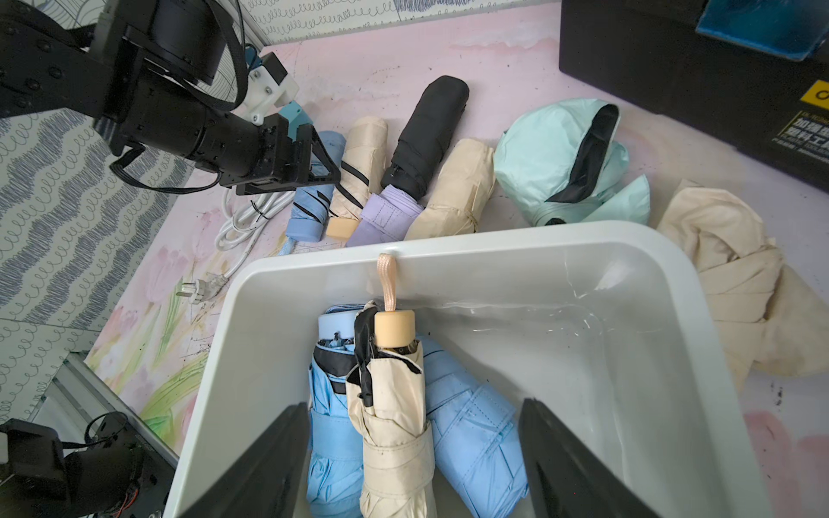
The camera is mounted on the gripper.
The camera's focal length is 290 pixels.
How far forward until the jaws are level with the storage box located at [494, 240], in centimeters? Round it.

9 centimeters more.

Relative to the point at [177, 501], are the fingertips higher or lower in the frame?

The fingertips are higher in the frame.

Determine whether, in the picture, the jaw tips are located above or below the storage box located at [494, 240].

In the picture, the jaw tips are below the storage box located at [494, 240].

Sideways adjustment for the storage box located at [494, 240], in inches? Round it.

It comes to 2 inches right.

